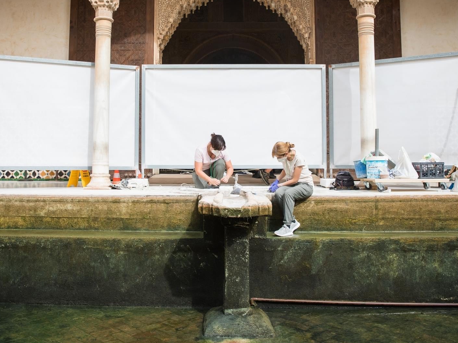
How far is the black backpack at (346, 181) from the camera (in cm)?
523.4
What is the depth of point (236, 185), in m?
4.312
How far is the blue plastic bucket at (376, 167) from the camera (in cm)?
505.5
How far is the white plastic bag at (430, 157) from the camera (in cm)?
510.2
